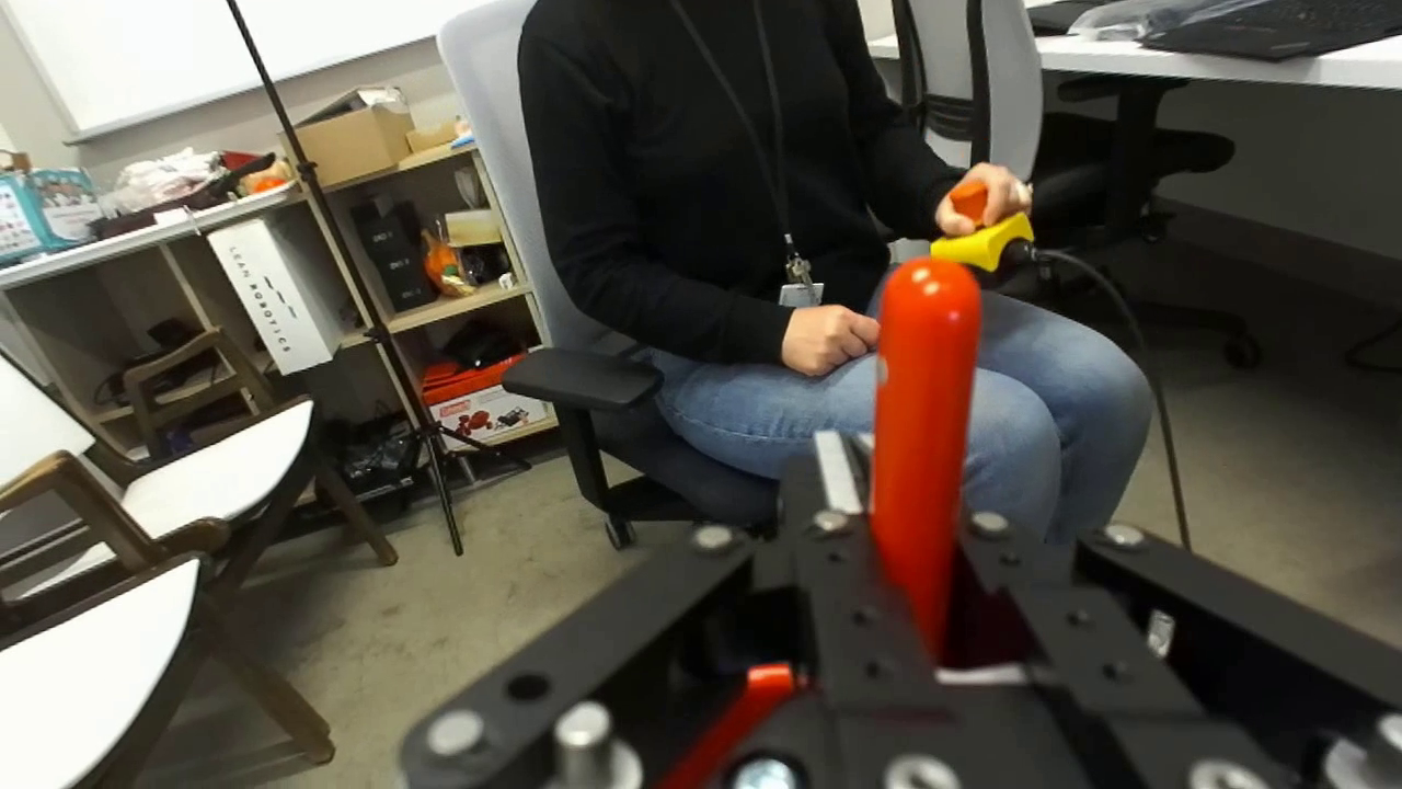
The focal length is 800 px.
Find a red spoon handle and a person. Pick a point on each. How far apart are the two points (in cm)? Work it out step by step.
Red spoon handle: pixel (926, 415), depth ≈ 10.9 cm
Person: pixel (702, 166), depth ≈ 90.0 cm
Offset in the image plane ≈ 26.1 cm
Depth offset = 90.0 - 10.9 = 79.1 cm
Distance = √(offset in the image plane² + depth offset²) = √(26.1² + 79.1²) = 83.3 cm
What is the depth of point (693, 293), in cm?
93.4
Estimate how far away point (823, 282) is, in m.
1.006
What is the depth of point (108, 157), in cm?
208.6
